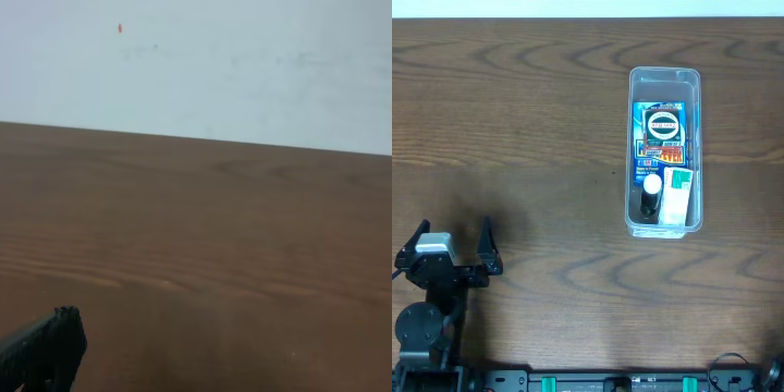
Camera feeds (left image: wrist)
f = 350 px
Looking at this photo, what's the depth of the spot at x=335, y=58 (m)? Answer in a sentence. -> The spot at x=335, y=58 has a depth from the camera of 0.51 m.
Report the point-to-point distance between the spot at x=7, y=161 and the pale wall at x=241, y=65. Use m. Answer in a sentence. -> From the spot at x=7, y=161 to the pale wall at x=241, y=65 it is 0.37 m.
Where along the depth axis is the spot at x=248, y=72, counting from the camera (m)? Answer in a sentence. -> From the viewpoint of this photo, the spot at x=248, y=72 is 0.55 m away.
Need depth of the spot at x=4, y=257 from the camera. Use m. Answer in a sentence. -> The camera sees the spot at x=4, y=257 at a depth of 0.37 m.
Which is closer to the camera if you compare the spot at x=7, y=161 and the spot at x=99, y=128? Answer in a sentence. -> Of the spot at x=99, y=128 and the spot at x=7, y=161, the one nearer the lens is the spot at x=7, y=161.
